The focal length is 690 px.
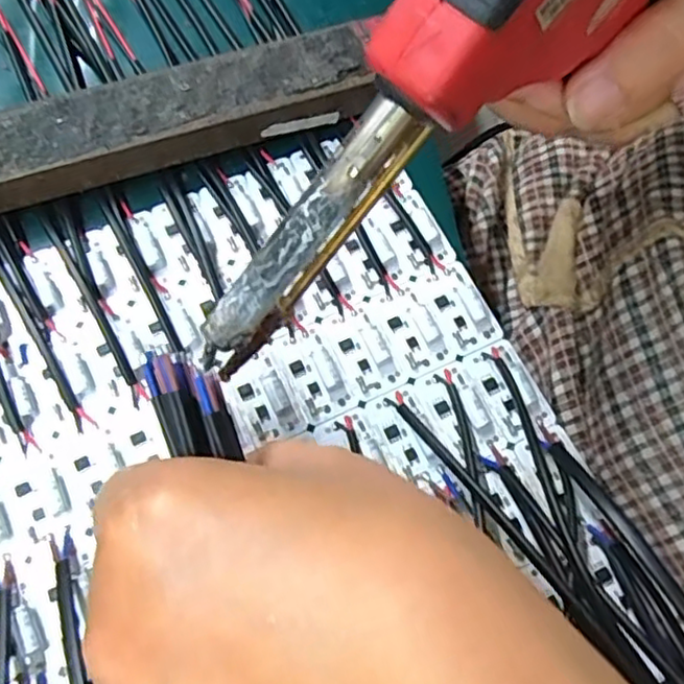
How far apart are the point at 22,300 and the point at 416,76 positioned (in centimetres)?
16.7

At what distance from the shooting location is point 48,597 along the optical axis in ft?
0.701

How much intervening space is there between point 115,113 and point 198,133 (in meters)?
0.031

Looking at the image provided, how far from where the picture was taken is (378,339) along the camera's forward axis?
0.243 m

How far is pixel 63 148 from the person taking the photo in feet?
0.790

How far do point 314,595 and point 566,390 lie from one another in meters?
0.204

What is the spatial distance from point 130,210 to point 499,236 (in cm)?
19.1

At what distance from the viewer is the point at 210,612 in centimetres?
12.7

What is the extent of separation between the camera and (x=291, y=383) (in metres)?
0.242

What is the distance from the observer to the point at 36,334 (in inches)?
9.51

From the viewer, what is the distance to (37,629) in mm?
207

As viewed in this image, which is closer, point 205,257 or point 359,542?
point 359,542

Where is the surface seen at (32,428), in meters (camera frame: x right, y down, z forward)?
(-0.105, 0.029, 0.230)

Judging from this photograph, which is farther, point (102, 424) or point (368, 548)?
point (102, 424)

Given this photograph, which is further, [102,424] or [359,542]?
[102,424]

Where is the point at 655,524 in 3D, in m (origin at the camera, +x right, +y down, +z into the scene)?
(0.124, 0.072, 0.281)

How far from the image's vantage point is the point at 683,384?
26.7cm

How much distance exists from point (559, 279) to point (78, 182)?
211mm

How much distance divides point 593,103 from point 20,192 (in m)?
0.197

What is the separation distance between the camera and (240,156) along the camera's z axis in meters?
0.268

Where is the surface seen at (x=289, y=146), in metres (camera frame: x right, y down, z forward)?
(-0.022, -0.080, 0.273)
